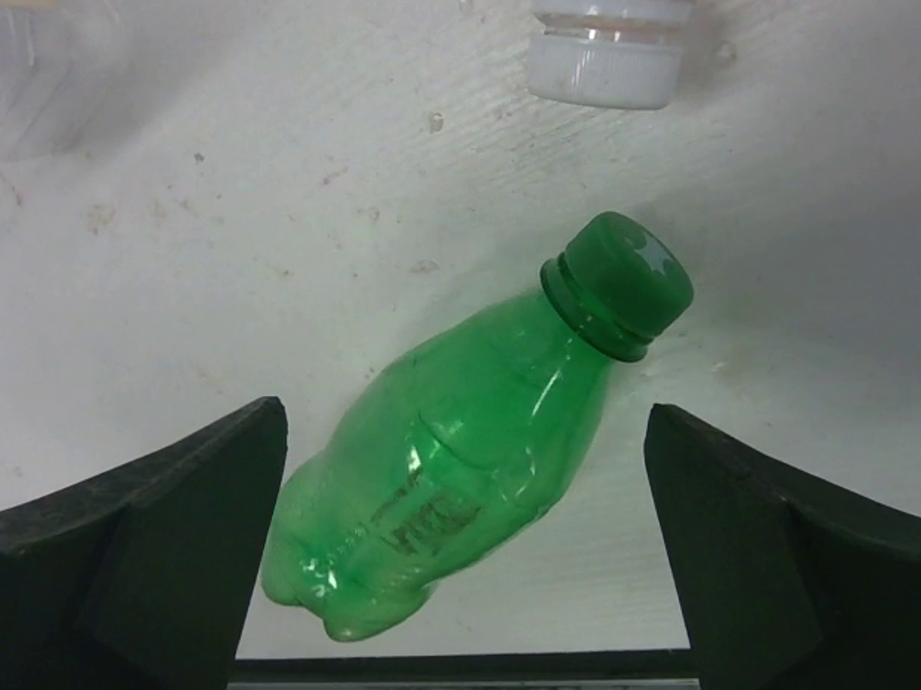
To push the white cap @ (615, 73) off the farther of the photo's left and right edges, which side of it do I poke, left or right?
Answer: Right
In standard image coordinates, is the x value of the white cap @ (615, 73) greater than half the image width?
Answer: Yes
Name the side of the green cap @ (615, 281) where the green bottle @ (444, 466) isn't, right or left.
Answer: Right
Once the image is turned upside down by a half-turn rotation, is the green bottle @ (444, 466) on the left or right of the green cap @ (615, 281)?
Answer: Right
